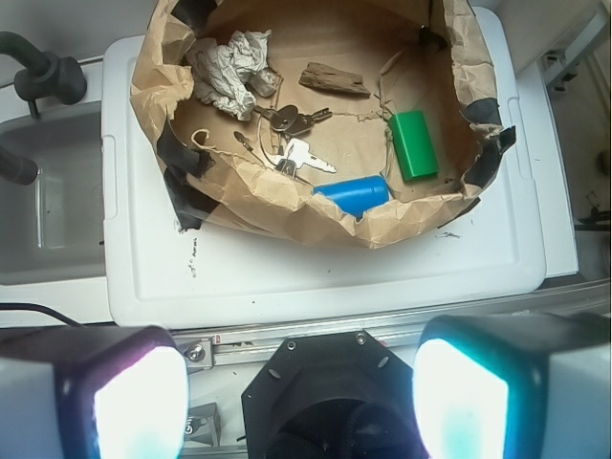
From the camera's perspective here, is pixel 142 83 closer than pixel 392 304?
Yes

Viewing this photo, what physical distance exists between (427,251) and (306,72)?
0.695ft

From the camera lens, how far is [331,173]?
300 mm

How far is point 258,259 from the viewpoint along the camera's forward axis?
304 mm

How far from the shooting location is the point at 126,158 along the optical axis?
12.47 inches

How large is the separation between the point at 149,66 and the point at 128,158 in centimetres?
13.6

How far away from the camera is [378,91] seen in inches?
12.00

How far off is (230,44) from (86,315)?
312 millimetres

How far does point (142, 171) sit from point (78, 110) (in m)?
0.135

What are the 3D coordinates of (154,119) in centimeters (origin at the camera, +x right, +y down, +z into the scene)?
(-8.9, -7.5, 20.2)

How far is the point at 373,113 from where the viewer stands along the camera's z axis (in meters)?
0.304

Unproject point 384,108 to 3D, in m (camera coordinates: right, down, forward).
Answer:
(0.091, -0.122, 0.302)

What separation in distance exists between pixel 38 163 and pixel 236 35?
27.5cm

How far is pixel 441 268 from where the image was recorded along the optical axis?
0.300m

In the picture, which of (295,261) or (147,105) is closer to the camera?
(147,105)

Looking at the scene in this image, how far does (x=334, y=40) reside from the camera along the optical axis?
30.7 centimetres

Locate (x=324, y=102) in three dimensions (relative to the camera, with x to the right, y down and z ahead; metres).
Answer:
(0.033, -0.130, 0.309)

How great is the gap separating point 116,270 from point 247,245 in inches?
5.29

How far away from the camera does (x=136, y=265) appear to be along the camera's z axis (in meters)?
0.307

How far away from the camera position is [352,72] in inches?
12.14
